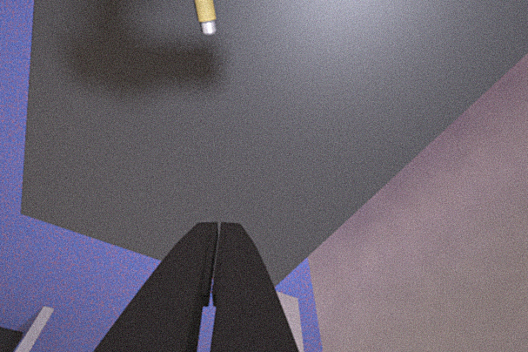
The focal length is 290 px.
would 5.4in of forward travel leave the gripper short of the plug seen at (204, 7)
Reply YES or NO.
YES
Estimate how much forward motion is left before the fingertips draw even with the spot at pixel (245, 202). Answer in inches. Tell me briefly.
Estimated 12.2in.
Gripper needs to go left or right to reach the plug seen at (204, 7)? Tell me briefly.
The answer is left.
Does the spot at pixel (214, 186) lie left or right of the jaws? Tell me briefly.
Left!
